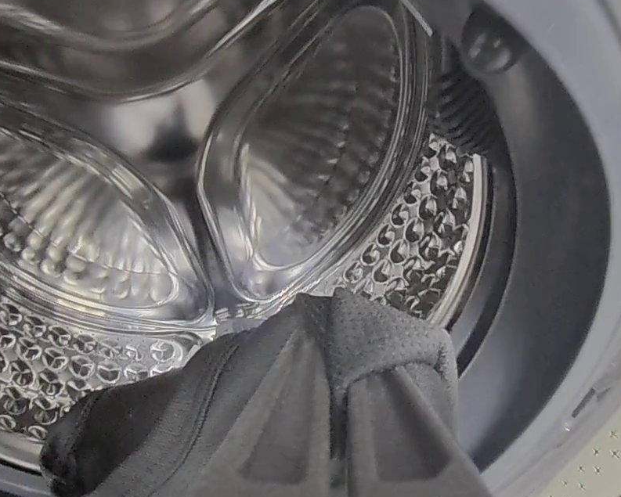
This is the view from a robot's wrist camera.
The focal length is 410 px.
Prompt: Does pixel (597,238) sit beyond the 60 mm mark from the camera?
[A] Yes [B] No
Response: [A]

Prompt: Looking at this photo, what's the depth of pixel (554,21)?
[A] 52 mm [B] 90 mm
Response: [A]

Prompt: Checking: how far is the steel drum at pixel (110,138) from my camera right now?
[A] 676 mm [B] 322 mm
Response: [B]

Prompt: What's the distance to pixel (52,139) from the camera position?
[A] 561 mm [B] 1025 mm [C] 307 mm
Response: [C]

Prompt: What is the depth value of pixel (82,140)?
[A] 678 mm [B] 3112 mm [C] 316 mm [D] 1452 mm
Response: [C]

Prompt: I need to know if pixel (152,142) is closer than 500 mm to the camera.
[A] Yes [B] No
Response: [A]

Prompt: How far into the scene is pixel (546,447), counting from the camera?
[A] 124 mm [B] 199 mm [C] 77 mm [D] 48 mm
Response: [B]

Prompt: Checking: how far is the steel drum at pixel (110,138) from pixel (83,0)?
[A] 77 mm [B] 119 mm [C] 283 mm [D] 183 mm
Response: [B]

